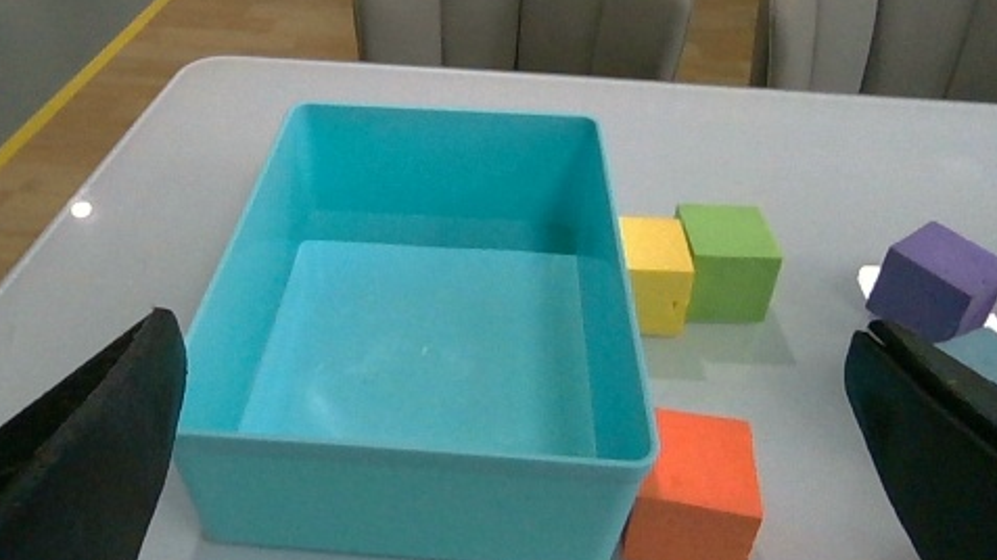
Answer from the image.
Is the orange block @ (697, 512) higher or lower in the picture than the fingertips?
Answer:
lower
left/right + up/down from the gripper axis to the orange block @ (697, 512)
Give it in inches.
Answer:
4.8 inches right / 11.1 inches down
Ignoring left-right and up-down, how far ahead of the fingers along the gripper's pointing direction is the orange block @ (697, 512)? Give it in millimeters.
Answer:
191 millimeters
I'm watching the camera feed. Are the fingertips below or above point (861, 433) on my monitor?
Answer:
above
